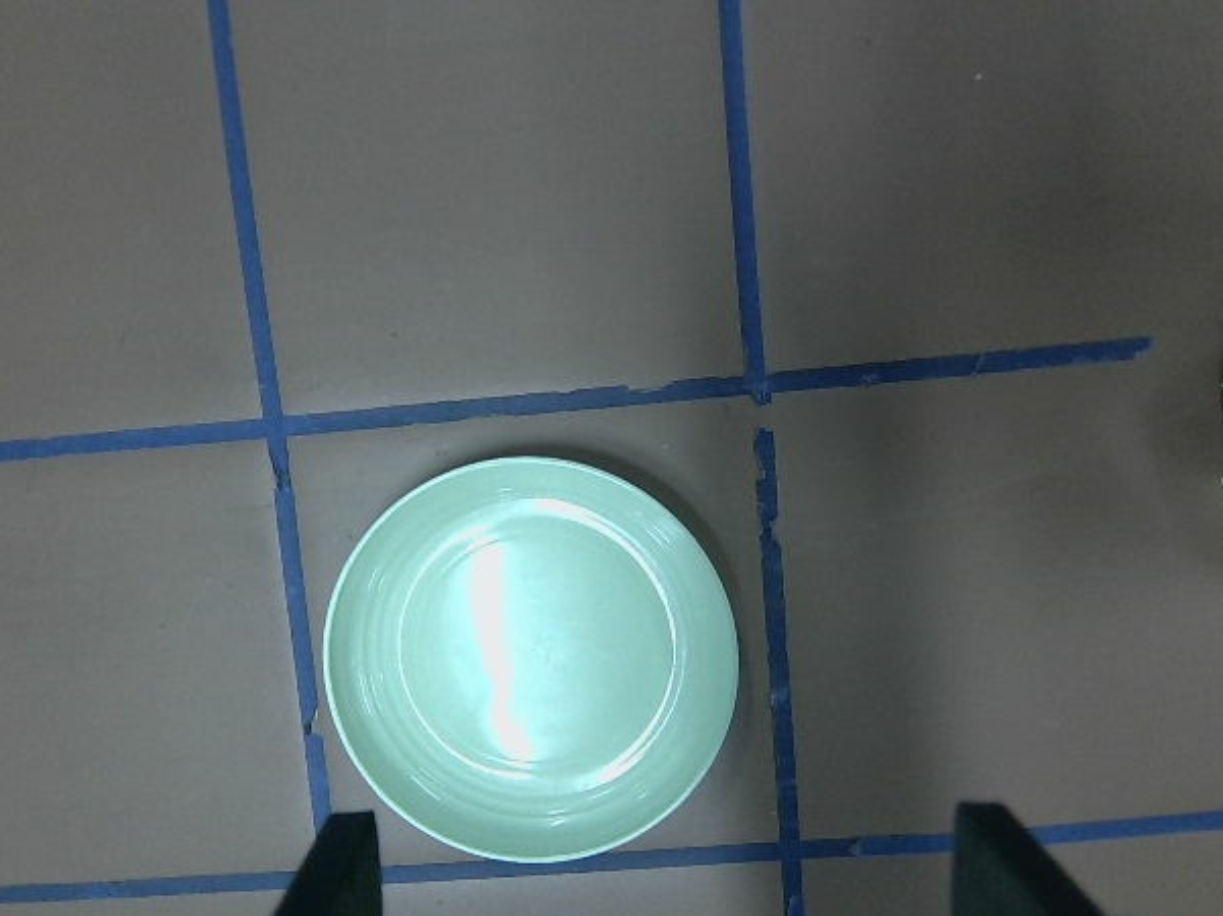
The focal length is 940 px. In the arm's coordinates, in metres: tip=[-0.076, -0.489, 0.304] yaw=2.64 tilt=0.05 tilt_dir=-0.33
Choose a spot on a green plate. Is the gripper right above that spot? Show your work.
Green plate: at (532, 654)
Where the gripper would land: (643, 534)
Gap right in the picture ≈ -0.058 m
Gap up in the picture ≈ -0.063 m
Picture right, in the arm's axes = (cos(yaw), sin(yaw)) = (cos(2.64), sin(2.64)) = (-0.877, 0.481)
Picture up, in the arm's axes = (-sin(yaw), cos(yaw)) = (-0.481, -0.877)
Move = gap right × picture right + gap up × picture up = -0.058 × (-0.877, 0.481) + (-0.063) × (-0.481, -0.877) = (0.081, 0.027) m
Goal = tip + move = (-0.076, -0.489) + (0.081, 0.027) = (0.005, -0.462) m
Length of the move = √(0.081² + 0.027²) = 0.085 m
Lined up (within 0.02 m)? 0.085 ≥ 0.02, so no
